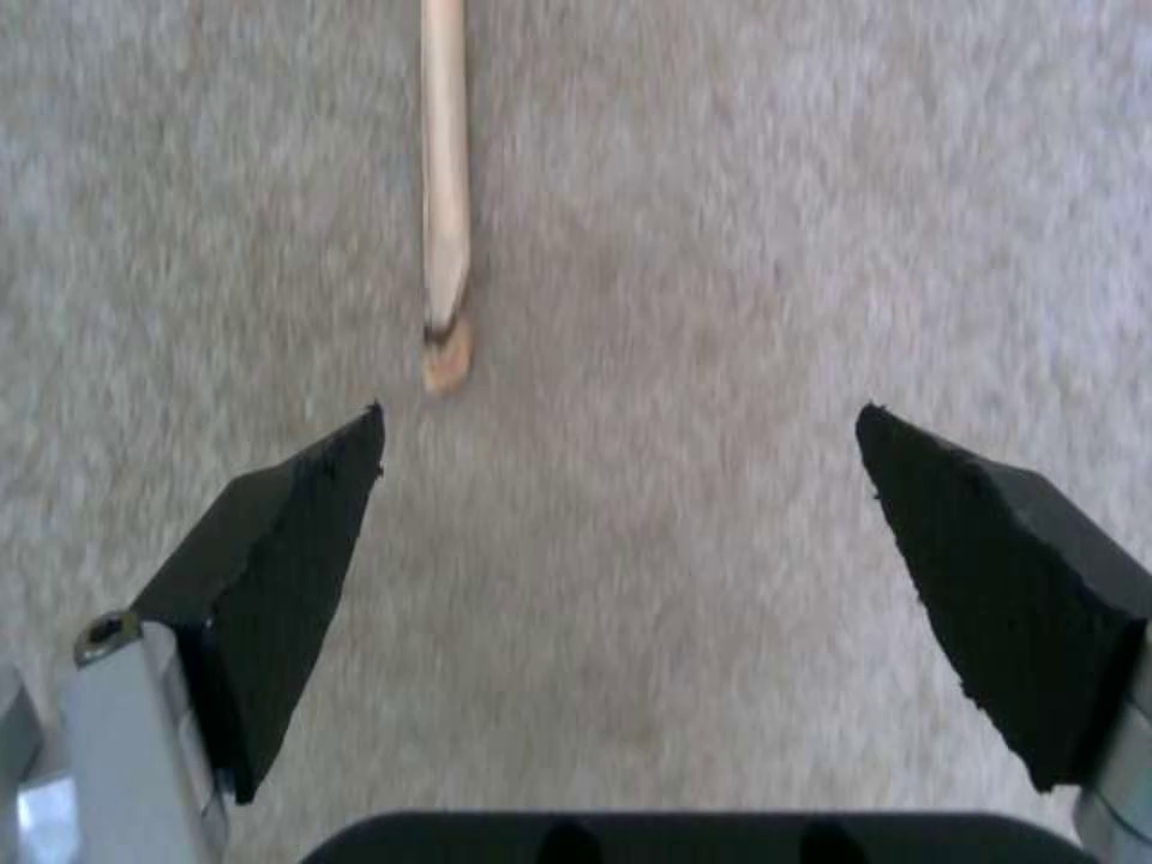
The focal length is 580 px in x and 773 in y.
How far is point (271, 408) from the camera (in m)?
0.23
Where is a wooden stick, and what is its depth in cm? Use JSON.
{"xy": [445, 180], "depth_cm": 21.6}
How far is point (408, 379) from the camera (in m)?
0.23
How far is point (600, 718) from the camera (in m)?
0.24
